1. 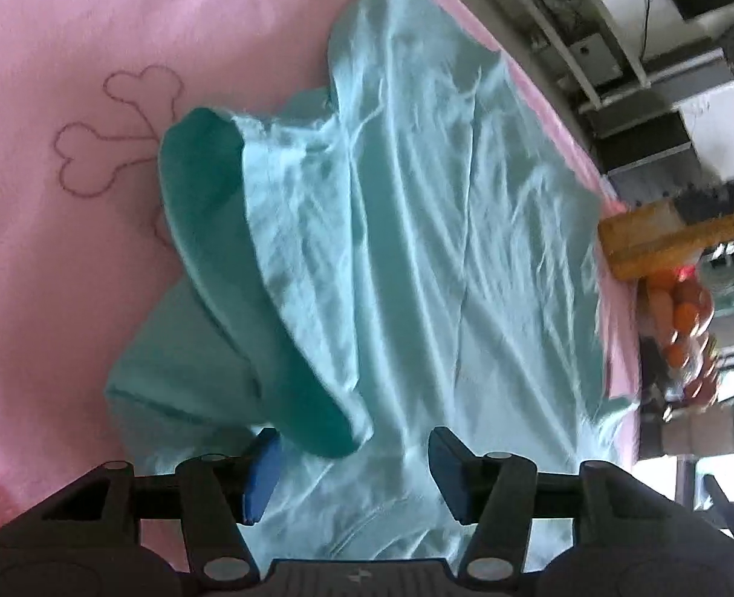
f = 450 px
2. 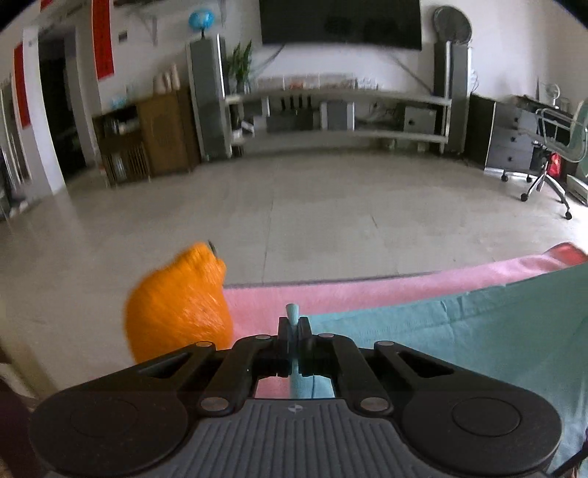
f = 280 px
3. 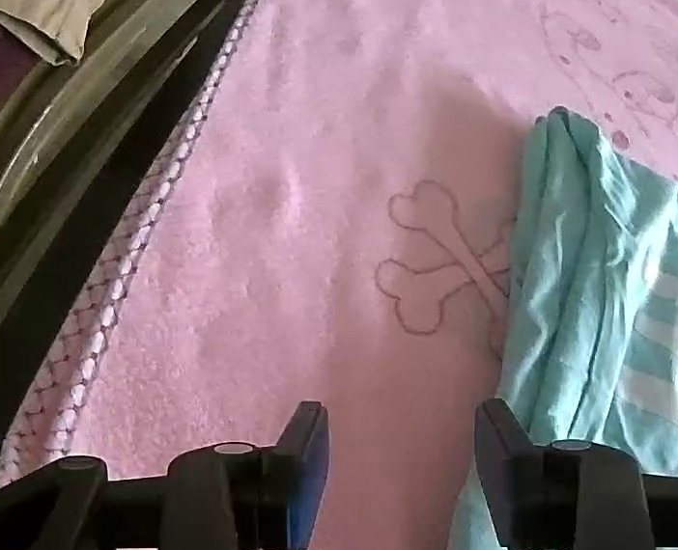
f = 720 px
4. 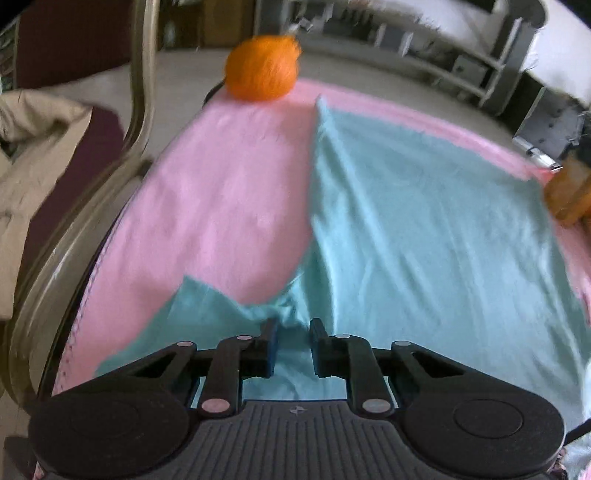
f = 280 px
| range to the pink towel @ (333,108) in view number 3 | 30.4 cm. |
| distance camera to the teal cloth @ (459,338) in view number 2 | 22.7 cm. |
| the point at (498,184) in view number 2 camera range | 149.6 cm. |
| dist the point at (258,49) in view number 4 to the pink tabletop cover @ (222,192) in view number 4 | 19.1 cm. |
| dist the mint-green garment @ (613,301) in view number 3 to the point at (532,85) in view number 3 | 15.3 cm. |
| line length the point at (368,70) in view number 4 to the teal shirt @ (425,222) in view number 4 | 189.4 cm. |
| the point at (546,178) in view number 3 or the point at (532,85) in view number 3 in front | The point at (546,178) in view number 3. |
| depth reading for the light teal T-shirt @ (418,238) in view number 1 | 23.6 cm. |
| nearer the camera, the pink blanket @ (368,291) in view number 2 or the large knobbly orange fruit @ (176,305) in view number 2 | The large knobbly orange fruit. |
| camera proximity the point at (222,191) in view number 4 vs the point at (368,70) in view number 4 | The point at (222,191) in view number 4. |
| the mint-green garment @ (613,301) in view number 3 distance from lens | 28.1 cm. |
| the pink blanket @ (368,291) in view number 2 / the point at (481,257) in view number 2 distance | 91.5 cm. |
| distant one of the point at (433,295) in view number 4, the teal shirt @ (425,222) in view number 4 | The teal shirt @ (425,222) in view number 4. |
